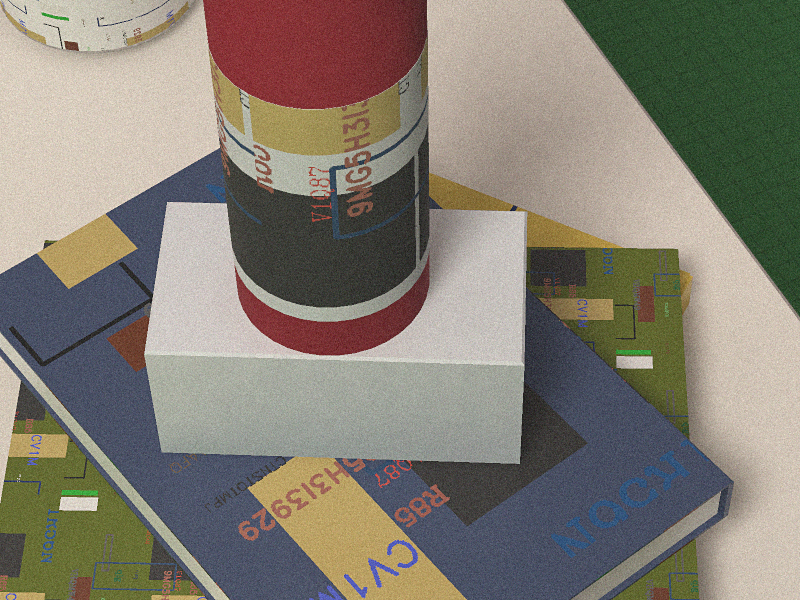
> Order the box at (347, 398) and the point at (439, 201) by distance to the camera: which is closest?
the box at (347, 398)
> Which is further into the scene, the point at (437, 176) or the point at (331, 197)?
the point at (437, 176)
> Looking at this photo, what's the depth of the point at (125, 130) (mm)?
approx. 766 mm
> Determine whether the point at (292, 7) or the point at (204, 317) is closer to the camera.
the point at (292, 7)
